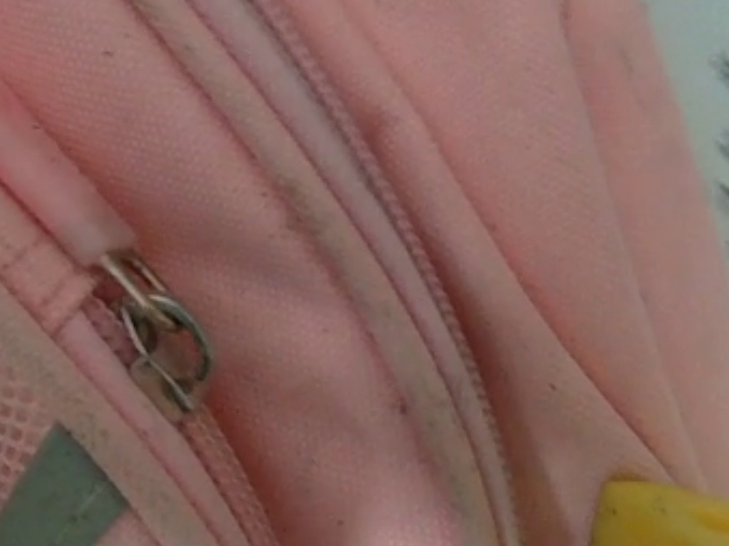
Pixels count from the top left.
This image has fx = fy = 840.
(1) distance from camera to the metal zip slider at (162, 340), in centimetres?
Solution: The depth is 8.8 cm.
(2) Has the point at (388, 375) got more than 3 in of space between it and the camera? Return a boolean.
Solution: True
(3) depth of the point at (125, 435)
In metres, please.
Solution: About 0.082 m from the camera.
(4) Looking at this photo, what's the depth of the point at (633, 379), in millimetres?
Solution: The point at (633, 379) sits about 107 mm away.
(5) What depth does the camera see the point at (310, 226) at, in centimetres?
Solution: Around 9.3 cm.
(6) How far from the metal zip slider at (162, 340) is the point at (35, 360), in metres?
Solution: Close to 0.014 m.
